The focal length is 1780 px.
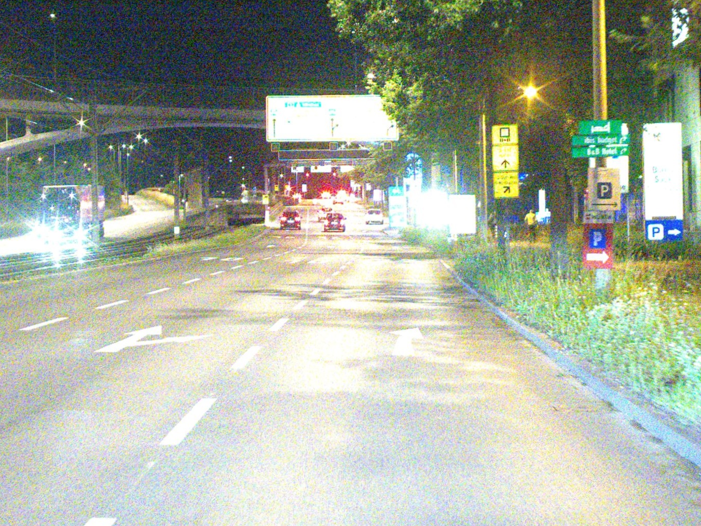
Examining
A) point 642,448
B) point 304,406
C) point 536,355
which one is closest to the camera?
point 642,448

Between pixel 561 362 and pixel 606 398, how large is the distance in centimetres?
382

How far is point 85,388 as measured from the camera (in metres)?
15.9

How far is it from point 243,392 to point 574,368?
433cm

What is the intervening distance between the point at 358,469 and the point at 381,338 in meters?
11.7

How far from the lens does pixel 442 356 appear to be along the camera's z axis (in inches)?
786

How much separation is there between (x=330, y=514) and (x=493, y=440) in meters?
3.47

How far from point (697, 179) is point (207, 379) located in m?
58.7

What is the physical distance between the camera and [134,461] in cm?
1120

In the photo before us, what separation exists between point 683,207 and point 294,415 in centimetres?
6089

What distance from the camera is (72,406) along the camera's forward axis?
1441 centimetres

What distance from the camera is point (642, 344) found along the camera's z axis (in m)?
18.2

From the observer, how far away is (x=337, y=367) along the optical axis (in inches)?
721

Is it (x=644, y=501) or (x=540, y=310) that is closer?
(x=644, y=501)

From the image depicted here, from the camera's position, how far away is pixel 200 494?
32.5 ft

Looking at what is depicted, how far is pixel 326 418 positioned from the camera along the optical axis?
13678mm

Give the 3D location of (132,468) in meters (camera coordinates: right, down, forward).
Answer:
(-1.33, 1.24, 10.89)

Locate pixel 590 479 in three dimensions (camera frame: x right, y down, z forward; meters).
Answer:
(1.43, 1.28, 10.62)

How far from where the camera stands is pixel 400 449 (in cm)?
1199

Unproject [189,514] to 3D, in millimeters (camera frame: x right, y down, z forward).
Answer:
(-833, 1288, 9199)

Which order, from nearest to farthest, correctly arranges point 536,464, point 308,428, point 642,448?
point 536,464 → point 642,448 → point 308,428

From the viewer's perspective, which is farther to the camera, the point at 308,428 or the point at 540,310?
the point at 540,310

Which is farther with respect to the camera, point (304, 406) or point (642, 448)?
point (304, 406)
